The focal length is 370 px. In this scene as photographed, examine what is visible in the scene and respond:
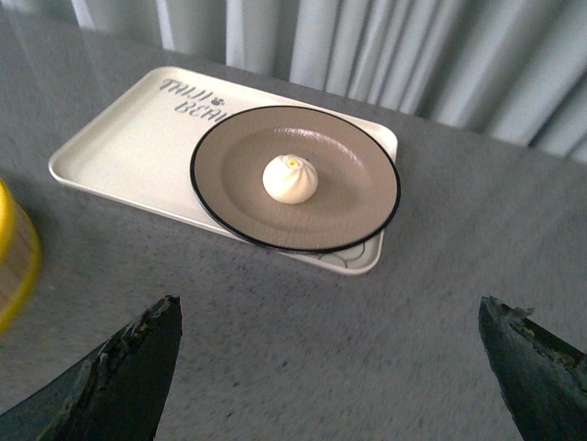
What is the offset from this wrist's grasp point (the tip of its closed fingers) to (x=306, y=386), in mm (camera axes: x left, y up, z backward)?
(-3, -107, -193)

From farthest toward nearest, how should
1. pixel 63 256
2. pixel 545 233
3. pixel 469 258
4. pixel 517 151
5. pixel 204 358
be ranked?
1. pixel 517 151
2. pixel 545 233
3. pixel 469 258
4. pixel 63 256
5. pixel 204 358

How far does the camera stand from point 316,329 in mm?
324

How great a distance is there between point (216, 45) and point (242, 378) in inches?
21.20

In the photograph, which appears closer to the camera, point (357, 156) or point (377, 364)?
point (377, 364)

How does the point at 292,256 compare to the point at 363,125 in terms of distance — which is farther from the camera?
the point at 363,125

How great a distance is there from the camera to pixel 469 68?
1.683ft

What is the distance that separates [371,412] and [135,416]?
253 millimetres

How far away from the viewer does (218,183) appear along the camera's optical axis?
0.37 meters

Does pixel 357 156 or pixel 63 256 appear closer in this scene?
pixel 63 256

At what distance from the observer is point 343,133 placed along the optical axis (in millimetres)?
446

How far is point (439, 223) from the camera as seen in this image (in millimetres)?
433

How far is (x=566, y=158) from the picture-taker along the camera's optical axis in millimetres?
559

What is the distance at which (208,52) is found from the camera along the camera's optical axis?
61.8 centimetres

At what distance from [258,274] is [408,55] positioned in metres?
0.38

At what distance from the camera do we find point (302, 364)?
303 millimetres

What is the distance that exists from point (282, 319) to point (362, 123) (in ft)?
1.04

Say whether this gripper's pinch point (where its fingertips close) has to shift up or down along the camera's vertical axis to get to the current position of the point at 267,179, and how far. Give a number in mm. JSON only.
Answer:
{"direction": "up", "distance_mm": 70}

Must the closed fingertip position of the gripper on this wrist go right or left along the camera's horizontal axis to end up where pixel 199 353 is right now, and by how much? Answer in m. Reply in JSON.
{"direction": "left", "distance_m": 0.085}

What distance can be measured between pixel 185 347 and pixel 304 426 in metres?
0.11

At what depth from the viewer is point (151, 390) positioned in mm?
84

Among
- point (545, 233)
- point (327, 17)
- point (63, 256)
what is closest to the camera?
point (63, 256)

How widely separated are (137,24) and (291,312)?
0.58 meters

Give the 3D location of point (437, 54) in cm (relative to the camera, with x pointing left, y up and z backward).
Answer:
(-20.1, 23.7, -50.5)

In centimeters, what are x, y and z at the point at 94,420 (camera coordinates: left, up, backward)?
(3.6, -3.5, -6.5)

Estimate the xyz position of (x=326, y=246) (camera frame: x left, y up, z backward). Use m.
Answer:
(-0.029, -0.020, -0.334)

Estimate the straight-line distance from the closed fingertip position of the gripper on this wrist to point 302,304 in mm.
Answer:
243
